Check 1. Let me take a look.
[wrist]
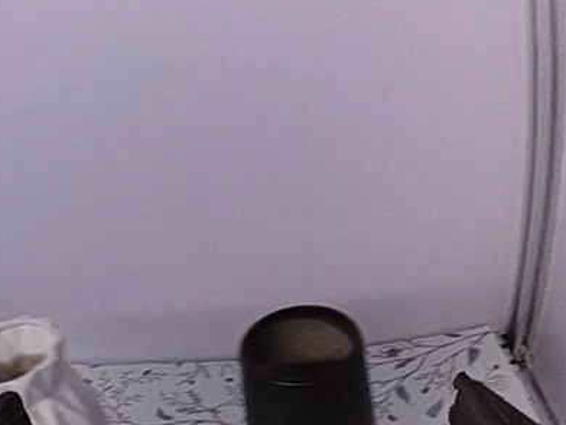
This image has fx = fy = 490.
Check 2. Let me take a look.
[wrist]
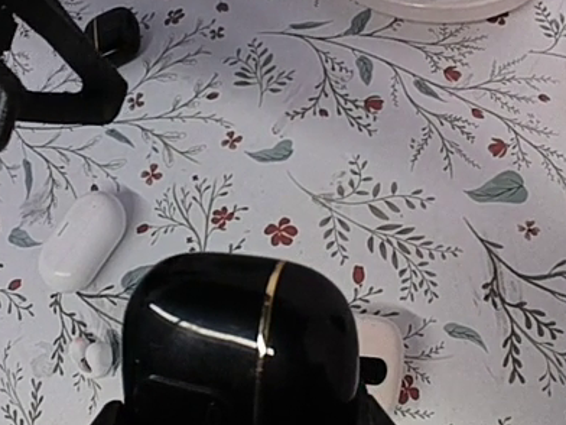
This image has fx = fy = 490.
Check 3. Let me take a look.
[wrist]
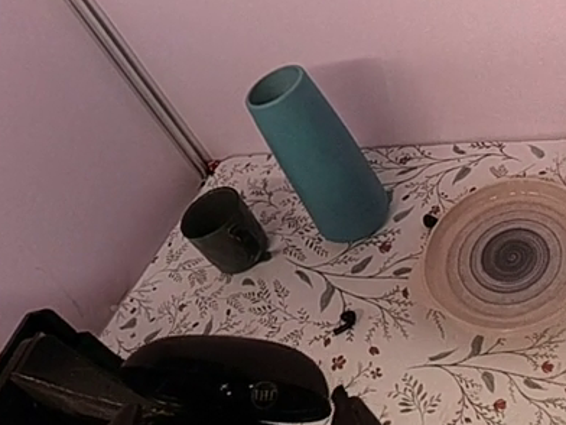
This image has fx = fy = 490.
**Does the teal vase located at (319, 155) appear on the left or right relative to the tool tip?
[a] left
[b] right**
b

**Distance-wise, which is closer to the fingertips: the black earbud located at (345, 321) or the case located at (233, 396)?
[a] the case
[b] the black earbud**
a

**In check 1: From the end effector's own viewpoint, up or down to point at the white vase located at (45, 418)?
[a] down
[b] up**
a

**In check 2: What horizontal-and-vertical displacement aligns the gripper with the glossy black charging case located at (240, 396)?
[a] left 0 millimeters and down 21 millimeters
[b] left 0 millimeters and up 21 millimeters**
b

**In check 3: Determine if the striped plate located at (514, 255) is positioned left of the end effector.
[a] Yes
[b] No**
b

